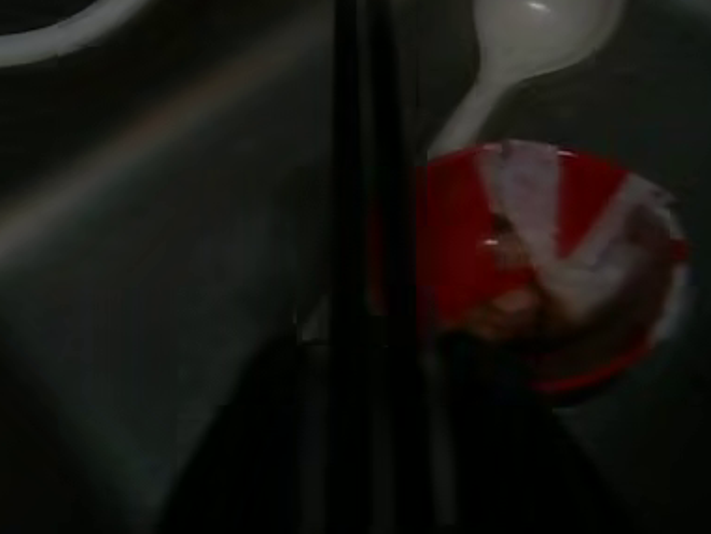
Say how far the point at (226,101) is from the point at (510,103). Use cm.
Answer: 14.3 centimetres.
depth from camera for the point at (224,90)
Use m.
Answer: 0.359 metres.
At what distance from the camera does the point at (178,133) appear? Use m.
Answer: 0.352 metres.
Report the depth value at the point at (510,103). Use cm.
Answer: 38.6 centimetres.
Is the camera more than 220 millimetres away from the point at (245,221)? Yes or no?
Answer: Yes.
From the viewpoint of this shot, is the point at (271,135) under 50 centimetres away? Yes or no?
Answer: Yes.
